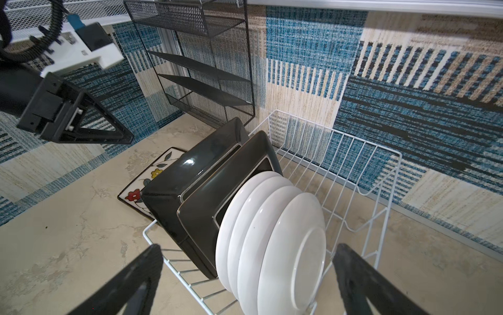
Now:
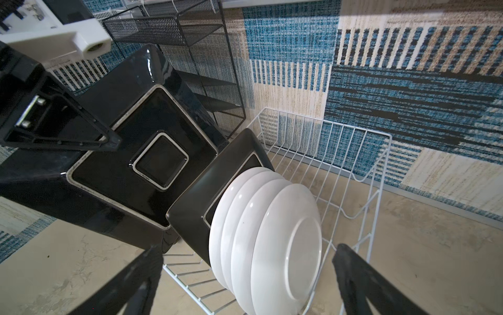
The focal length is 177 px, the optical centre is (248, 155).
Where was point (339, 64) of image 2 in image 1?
[356, 75]
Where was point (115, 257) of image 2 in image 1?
[113, 237]
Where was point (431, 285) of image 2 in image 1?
[421, 304]
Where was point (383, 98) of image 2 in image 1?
[396, 115]
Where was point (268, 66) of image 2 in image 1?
[284, 68]
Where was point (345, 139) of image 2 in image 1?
[352, 150]
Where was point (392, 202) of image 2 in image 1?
[390, 218]
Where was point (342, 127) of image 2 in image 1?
[352, 139]
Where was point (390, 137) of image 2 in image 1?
[399, 155]
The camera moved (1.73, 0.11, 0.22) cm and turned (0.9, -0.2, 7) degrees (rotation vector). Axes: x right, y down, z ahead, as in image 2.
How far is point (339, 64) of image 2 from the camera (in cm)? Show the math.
Same point in image 1: (356, 75)
Lens distortion: small, but non-square pixels can throw off triangulation
Depth by eye: about 37.1 cm
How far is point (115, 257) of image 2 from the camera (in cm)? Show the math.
Same point in image 1: (113, 237)
Lens distortion: small, but non-square pixels can throw off triangulation
Depth by eye: about 41.8 cm
